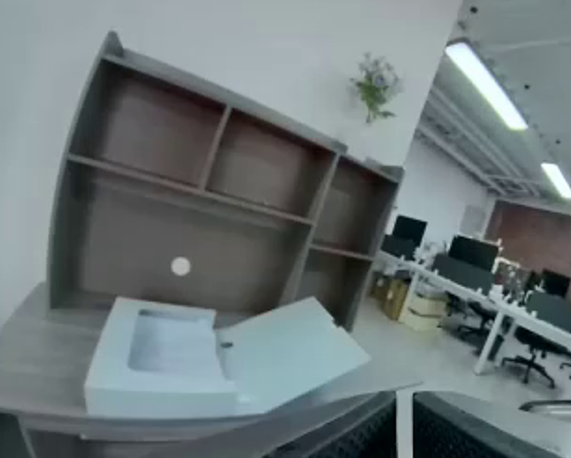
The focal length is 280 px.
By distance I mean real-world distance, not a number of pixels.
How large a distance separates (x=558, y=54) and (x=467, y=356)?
3231mm

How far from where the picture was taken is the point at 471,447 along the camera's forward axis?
0.175 ft

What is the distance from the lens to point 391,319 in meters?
3.224

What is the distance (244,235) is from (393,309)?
115.33 inches

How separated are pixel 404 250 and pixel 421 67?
2600mm

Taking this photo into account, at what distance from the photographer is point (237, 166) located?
0.836 meters

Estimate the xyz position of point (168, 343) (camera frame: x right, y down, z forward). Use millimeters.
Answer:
(-273, 245, 627)

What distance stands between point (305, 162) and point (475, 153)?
4.050 m

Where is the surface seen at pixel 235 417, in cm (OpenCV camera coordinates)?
(-11.2, 33.4, 47.1)

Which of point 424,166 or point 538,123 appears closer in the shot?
point 538,123

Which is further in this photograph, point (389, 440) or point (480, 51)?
point (480, 51)

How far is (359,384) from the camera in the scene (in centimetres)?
63.6

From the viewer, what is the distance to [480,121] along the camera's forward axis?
9.935 feet

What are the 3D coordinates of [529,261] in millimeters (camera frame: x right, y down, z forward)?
(4482, 552, 3894)

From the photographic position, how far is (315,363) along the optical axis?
0.569m

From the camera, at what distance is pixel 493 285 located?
226.1 centimetres

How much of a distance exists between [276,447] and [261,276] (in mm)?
873

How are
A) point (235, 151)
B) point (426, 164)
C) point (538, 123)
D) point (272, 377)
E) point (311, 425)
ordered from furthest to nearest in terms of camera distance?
1. point (426, 164)
2. point (538, 123)
3. point (235, 151)
4. point (272, 377)
5. point (311, 425)

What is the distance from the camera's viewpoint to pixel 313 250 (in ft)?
3.207

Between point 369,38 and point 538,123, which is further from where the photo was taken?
point 538,123

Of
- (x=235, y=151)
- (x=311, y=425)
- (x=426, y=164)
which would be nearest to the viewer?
(x=311, y=425)

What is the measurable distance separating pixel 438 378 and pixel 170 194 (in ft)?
8.179

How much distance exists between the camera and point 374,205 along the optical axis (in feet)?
3.177
